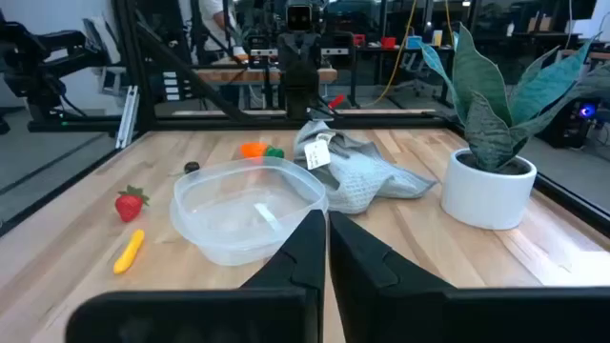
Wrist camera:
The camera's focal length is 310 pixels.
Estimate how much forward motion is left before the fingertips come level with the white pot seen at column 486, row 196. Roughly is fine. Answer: 24cm
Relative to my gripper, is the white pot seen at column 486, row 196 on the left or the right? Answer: right
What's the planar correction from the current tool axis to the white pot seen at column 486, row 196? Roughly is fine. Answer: right by 21cm, down by 10cm
